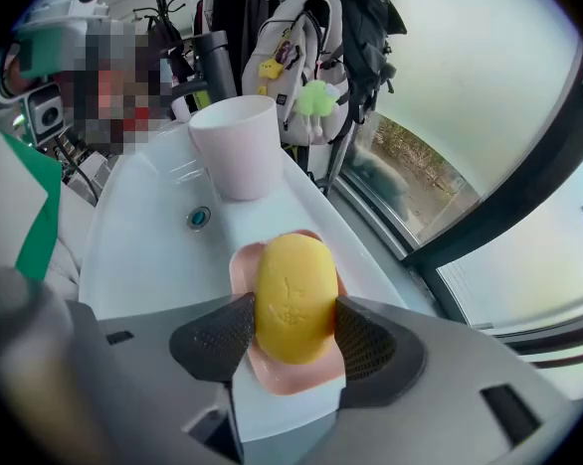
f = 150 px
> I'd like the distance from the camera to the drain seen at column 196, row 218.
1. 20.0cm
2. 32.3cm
2
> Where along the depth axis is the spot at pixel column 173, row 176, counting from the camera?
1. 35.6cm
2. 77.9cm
1
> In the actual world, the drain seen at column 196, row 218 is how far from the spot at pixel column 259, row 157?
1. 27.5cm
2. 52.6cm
1
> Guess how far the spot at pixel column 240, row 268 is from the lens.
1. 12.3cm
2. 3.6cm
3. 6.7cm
1
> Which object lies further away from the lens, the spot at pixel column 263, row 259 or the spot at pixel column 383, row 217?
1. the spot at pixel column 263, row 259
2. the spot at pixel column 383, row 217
2
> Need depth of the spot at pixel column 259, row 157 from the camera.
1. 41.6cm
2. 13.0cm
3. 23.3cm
2
